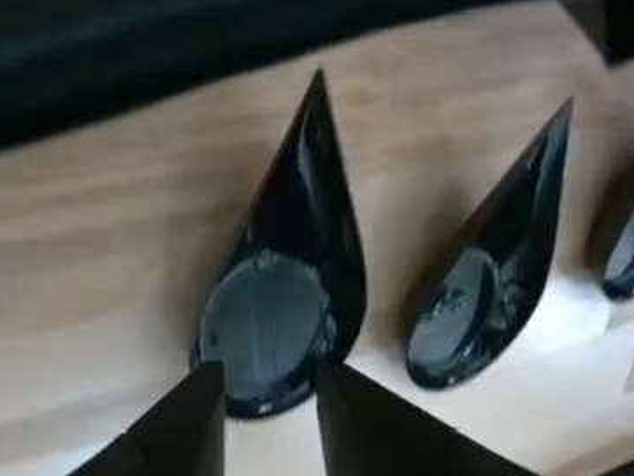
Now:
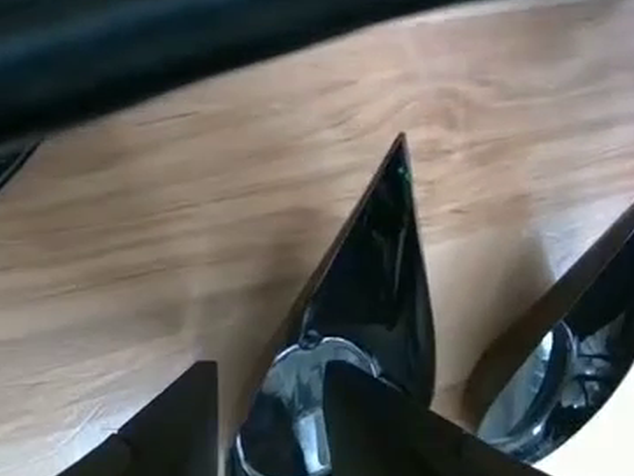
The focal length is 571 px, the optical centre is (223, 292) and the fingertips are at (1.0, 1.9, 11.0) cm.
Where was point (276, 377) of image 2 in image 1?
[225, 281]
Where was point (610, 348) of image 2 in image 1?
[519, 273]
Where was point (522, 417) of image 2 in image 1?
[453, 340]
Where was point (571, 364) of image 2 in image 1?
[496, 293]
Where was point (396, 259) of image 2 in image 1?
[321, 179]
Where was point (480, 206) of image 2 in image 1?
[405, 148]
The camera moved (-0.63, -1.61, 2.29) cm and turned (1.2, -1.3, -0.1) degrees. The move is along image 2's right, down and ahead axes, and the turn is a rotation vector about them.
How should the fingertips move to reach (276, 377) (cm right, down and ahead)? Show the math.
In image 1: (225, 281)
Lens distortion: small
Corrected for the turn = (225, 281) rotated by (-1.2, 1.3, 0.1) degrees = (238, 293)
Parallax in y = 293 - 377 = -84 px
Pixels from centre = 293 - 292 = 1 px
Depth = (focal length * move down - pixels from centre * move ahead) / parallax = (571 * (-1.61) - 1 * 2.29) / (-84) = (-919.31 - 2.29) / (-84) = -921.6 / (-84) = 11.0 cm
Right of the camera = (x - centre x) * depth / focal length = (276 - 223) * 11.0 / 571 = 1.0 cm
Down from the camera = (y - centre y) * depth / focal length = (377 - 292) * 11.0 / 571 = 1.6 cm
From the fingertips = (right, down, depth) - fingertips = (1.0, 1.6, 11.0) - (1.0, 1.9, 11.0) = (0.0, -0.3, 0.0) cm
Between the fingers? yes
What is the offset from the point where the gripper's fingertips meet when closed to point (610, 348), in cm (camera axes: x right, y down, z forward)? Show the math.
In image 1: (519, 273)
Lens distortion: small
Corrected for the turn = (519, 273) rotated by (-1.2, 1.3, 0.1) degrees = (536, 285)
Parallax in x = 536 - 610 = -74 px
Pixels from centre = 536 - 223 = 313 px
Depth = (focal length * move right - pixels from centre * move ahead) / parallax = (571 * (-0.63) - 313 * 2.29) / (-74) = (-359.73 - 716.77) / (-74) = -1076.5 / (-74) = 14.5 cm
Right of the camera = (x - centre x) * depth / focal length = (610 - 223) * 14.5 / 571 = 9.8 cm
Down from the camera = (y - centre y) * depth / focal length = (348 - 292) * 14.5 / 571 = 1.4 cm
From the fingertips = (right, down, depth) - fingertips = (9.8, 1.4, 14.5) - (1.0, 1.9, 11.0) = (8.8, -0.5, 3.5) cm
Between the fingers? no
